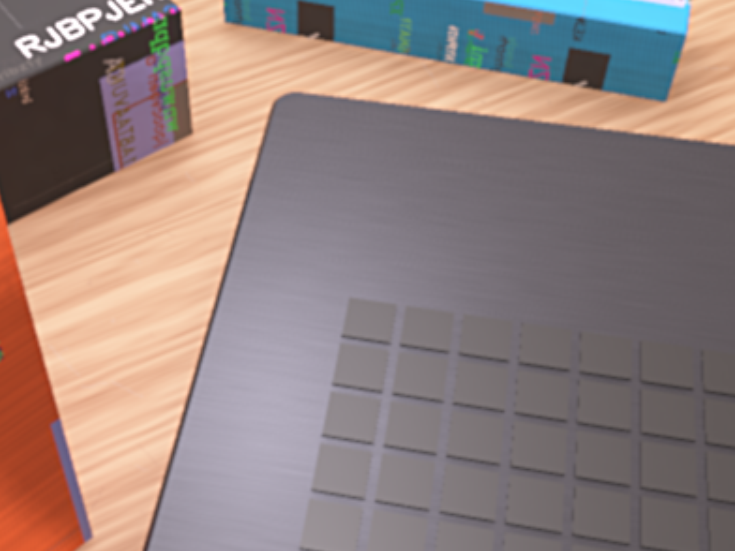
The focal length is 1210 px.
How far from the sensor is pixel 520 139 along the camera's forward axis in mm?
458

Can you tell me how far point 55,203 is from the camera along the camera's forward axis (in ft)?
1.459

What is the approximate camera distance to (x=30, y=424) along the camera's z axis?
301mm

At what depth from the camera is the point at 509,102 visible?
19.22 inches

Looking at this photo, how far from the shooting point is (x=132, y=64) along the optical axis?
42.3 centimetres

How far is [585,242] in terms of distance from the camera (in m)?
0.427

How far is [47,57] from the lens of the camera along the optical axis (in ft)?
1.318
